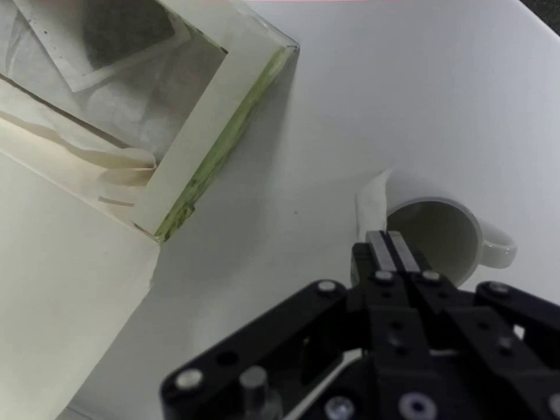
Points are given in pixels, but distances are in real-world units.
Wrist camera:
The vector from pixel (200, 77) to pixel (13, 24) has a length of 11 centimetres.
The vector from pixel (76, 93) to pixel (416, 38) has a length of 23 centimetres.
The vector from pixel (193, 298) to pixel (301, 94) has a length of 22 centimetres.
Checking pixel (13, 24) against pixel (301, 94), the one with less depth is pixel (13, 24).
